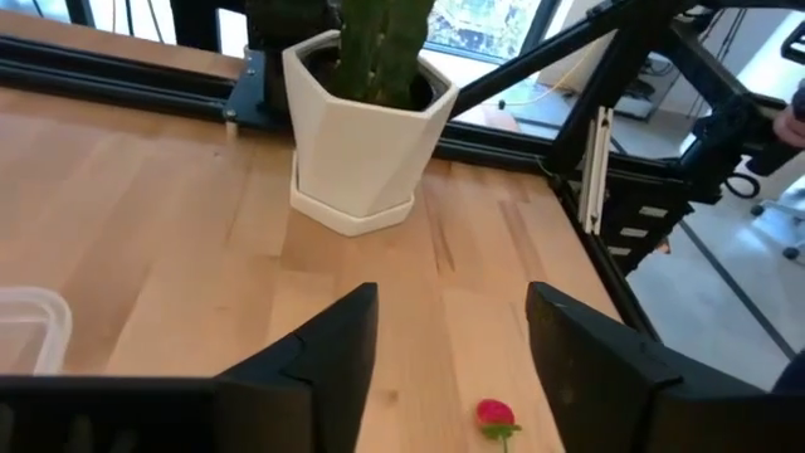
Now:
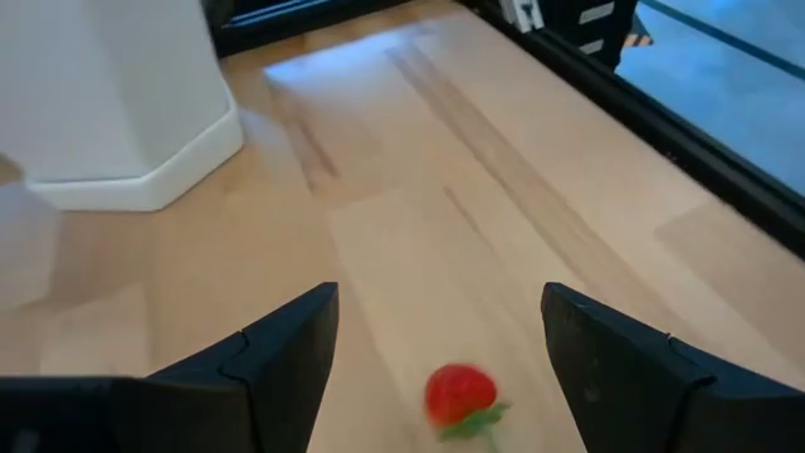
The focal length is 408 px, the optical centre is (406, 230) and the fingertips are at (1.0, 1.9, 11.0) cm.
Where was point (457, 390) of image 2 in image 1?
[495, 413]
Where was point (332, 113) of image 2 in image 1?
[458, 227]
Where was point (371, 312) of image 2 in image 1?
[456, 359]
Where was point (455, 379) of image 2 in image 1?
[490, 406]
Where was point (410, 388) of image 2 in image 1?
[468, 408]
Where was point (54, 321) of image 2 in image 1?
[284, 273]
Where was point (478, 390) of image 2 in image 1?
[505, 417]
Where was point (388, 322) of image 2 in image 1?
[463, 367]
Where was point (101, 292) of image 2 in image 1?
[311, 269]
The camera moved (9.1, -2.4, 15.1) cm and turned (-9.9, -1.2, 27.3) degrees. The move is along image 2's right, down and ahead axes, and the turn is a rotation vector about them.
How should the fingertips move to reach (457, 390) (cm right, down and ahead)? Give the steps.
Match in image 1: (495, 413)
Lens distortion: small
With the camera's turn undone = (495, 413) rotated by (9.9, 1.2, -27.3) degrees = (554, 278)
Shift in y = 278 - 390 = -112 px
Pixels from centre = 278 - 230 = 48 px
Depth = (focal length · move down - pixels from centre · move ahead) / shift = (408 · (-2.4) - 48 · 15.1) / (-112) = (-979.2 - 724.8) / (-112) = -1704 / (-112) = 15.2 cm
Right of the camera = (x - centre x) · depth / focal length = (457 - 406) · 15.2 / 408 = 1.9 cm
Down from the camera = (y - centre y) · depth / focal length = (390 - 230) · 15.2 / 408 = 6.0 cm
From the fingertips = (right, down, depth) - fingertips = (1.9, 6.0, 15.2) - (1.0, 1.9, 11.0) = (0.9, 4.1, 4.2) cm
Would closing now pinch that exact spot? no
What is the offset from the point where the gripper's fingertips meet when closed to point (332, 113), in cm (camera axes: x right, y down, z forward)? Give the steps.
Match in image 1: (458, 227)
Lens distortion: small
With the camera's turn undone = (458, 227) rotated by (9.9, 1.2, -27.3) degrees = (443, 132)
Shift in x = 443 - 332 = 111 px
Pixels from centre = 443 - 406 = 37 px
Depth = (focal length · move right - pixels from centre · move ahead) / shift = (408 · 9.1 - 37 · 15.1) / 111 = (3712.8 - 558.7) / 111 = 3154.1 / 111 = 28.4 cm
Right of the camera = (x - centre x) · depth / focal length = (332 - 406) · 28.4 / 408 = -5.2 cm
Down from the camera = (y - centre y) · depth / focal length = (113 - 230) · 28.4 / 408 = -8.1 cm
From the fingertips = (right, down, depth) - fingertips = (-5.2, -8.1, 28.4) - (1.0, 1.9, 11.0) = (-6.2, -10.0, 17.4) cm
Would closing now pinch that exact spot? no
